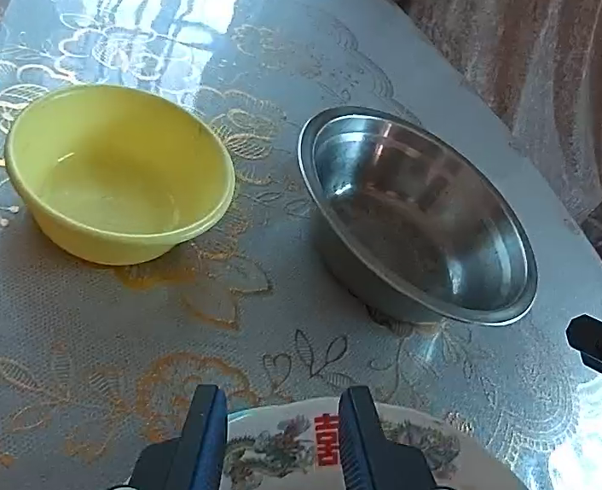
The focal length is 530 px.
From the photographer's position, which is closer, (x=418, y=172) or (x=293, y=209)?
(x=293, y=209)

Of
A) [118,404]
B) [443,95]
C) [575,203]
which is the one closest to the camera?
[118,404]

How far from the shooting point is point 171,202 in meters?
0.291

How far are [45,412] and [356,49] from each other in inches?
20.41

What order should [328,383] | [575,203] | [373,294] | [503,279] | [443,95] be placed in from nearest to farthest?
[328,383] < [373,294] < [503,279] < [443,95] < [575,203]

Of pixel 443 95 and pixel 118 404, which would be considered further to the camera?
pixel 443 95

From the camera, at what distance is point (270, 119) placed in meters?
0.402

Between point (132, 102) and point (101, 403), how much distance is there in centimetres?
17.1

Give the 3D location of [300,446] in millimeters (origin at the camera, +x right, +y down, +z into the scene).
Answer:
(0, 75, 186)

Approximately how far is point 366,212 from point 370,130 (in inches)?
2.33

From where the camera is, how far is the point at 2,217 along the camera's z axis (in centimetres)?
23.9

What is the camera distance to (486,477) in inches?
8.13

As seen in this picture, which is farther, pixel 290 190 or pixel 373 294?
pixel 290 190

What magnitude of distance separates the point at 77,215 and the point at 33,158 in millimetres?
38

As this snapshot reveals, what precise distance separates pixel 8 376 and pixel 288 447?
0.121m

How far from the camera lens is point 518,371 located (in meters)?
0.339

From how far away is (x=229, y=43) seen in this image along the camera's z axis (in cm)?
45.9

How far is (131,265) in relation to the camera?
0.846 ft

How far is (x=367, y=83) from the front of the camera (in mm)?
529

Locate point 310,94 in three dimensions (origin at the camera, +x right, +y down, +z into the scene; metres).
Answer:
(0.009, -0.136, 0.459)

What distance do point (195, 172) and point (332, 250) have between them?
89mm

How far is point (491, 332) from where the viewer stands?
1.155ft

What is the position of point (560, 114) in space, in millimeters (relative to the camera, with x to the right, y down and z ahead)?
(677, -341, 1217)
